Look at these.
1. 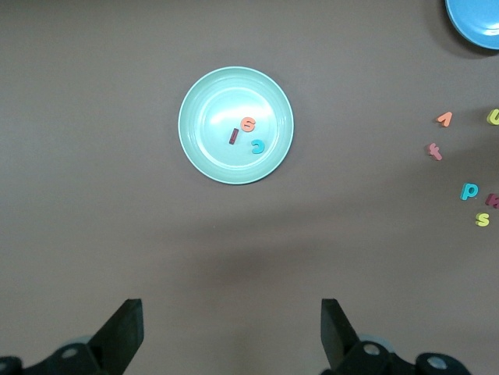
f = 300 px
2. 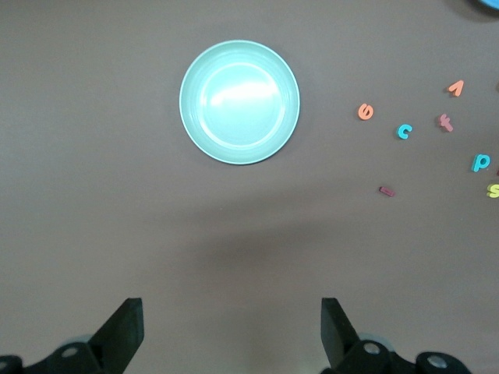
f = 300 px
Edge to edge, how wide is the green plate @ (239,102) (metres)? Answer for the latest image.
0.198 m
